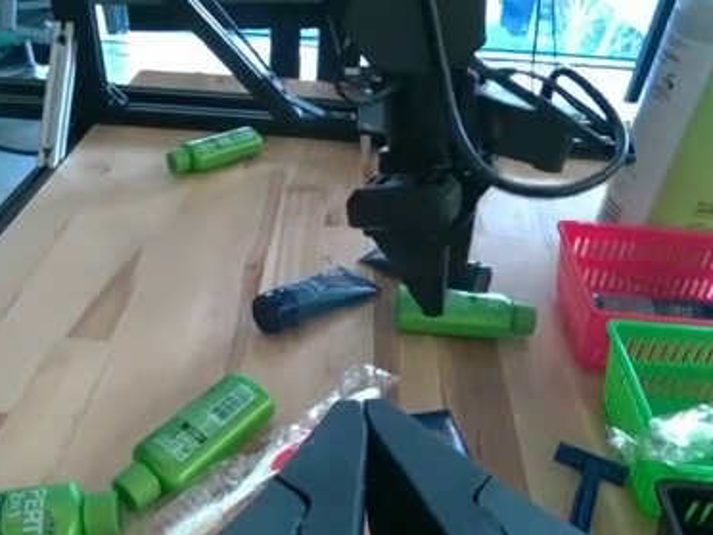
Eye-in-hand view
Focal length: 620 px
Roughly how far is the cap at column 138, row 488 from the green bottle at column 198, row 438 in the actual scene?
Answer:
around 4.0 cm
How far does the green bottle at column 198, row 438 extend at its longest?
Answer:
around 9.7 cm
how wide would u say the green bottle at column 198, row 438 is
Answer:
around 3.2 cm
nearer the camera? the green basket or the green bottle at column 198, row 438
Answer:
the green bottle
